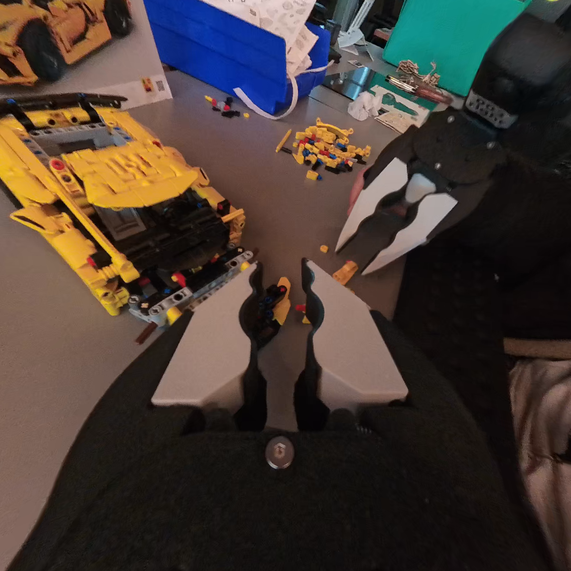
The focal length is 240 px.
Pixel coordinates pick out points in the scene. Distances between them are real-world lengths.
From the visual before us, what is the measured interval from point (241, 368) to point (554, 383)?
1.083 ft

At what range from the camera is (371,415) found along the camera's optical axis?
62 mm

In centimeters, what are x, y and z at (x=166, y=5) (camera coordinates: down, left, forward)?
(-44.2, 18.8, 37.8)

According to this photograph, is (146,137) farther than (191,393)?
Yes

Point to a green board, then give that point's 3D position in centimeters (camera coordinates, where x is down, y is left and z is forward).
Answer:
[445,40], at (-92.8, -60.4, 90.6)

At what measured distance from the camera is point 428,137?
0.21m

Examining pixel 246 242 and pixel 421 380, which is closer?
pixel 421 380

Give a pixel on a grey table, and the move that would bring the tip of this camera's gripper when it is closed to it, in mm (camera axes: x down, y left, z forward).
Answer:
[278, 191], offset (-105, 9, 152)

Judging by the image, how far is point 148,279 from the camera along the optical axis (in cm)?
17.3

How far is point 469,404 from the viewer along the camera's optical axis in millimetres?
175

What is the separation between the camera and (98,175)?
0.15m

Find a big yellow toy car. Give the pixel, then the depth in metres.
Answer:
[117, 197], 0.142 metres

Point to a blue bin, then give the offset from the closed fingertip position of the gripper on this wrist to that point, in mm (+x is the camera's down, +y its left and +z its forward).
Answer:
(222, 52), offset (-366, 103, 239)

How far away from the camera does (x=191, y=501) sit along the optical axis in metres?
0.04

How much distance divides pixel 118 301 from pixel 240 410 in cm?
11.1

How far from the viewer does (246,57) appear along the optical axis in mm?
382

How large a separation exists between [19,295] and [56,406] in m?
0.09

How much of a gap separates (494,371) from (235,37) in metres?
0.54

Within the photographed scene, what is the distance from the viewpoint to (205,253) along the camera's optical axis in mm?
169

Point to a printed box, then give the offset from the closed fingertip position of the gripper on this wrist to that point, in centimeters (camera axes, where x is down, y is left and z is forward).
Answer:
(77, 46), offset (-25.0, 23.0, 11.2)

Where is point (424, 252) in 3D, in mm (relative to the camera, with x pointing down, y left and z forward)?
(-38, -160, 275)
